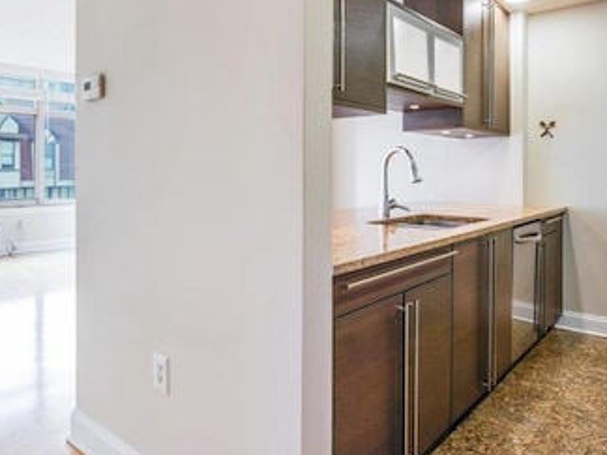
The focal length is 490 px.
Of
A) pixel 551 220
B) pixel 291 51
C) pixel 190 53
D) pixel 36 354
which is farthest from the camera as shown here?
pixel 551 220

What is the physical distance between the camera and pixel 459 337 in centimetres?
231

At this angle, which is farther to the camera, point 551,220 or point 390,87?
point 551,220

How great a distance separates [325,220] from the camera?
4.54ft

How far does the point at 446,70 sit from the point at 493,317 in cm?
133

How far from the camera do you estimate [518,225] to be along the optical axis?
2.95 meters

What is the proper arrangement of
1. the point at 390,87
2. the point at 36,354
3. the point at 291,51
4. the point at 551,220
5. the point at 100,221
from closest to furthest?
the point at 291,51
the point at 100,221
the point at 390,87
the point at 36,354
the point at 551,220

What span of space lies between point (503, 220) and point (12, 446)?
2.63m

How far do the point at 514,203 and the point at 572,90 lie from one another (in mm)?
927

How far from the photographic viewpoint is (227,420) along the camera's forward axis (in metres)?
1.53

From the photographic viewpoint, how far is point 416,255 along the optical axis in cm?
190

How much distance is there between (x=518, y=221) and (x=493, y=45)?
1.36 meters

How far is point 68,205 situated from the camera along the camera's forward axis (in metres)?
7.10

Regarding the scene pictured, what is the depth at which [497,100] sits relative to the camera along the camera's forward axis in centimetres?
365

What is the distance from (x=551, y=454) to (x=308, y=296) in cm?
157

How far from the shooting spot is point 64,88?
7.00m

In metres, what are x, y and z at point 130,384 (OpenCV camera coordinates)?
(-0.67, 0.59, 1.85)

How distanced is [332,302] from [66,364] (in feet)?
7.37

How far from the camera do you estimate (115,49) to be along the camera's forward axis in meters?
1.77

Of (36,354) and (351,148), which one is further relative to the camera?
(351,148)

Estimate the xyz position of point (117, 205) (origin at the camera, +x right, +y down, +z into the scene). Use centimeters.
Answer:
(-74, -9, 184)

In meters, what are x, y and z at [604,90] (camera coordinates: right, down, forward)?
(2.11, -1.01, 3.79)
